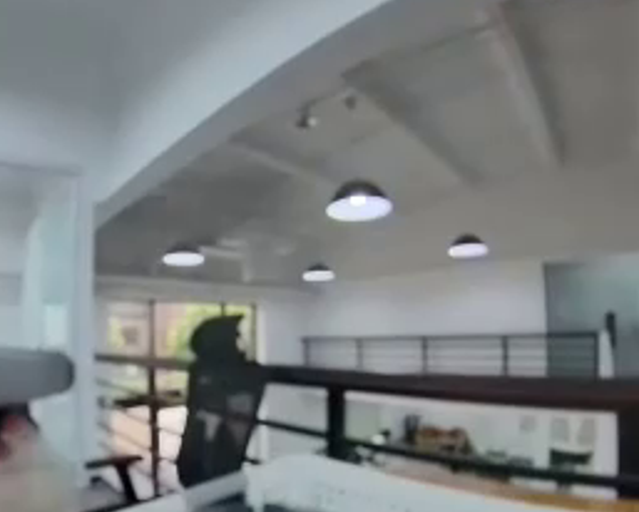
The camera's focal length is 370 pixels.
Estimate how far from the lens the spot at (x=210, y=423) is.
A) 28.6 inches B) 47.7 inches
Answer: B
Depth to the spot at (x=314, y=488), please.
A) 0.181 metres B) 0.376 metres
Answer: B
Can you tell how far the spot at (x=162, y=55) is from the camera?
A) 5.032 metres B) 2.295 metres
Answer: B
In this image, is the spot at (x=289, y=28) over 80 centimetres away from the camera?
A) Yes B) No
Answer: A
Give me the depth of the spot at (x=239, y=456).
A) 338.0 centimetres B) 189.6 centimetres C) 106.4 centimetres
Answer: C
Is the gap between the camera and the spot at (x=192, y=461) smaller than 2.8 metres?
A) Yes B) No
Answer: A
